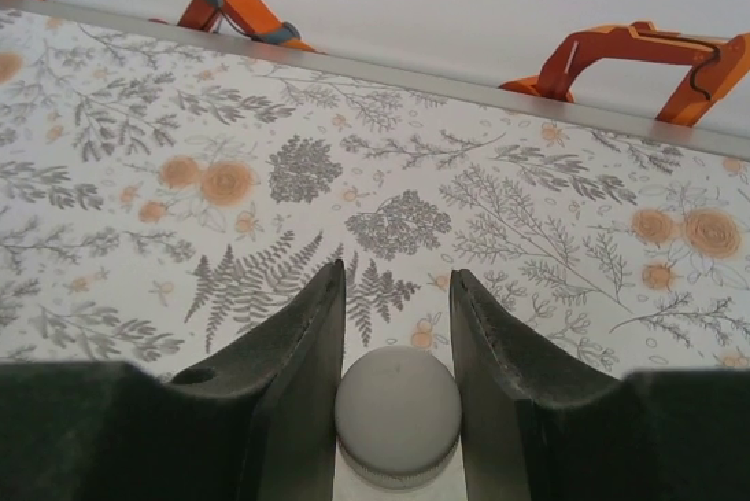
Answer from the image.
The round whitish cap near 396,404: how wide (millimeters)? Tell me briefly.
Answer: The physical width of the round whitish cap near 396,404 comes out to 27 millimeters.
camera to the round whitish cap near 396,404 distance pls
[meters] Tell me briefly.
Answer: Measured from the camera, the round whitish cap near 396,404 is 0.118 meters away.
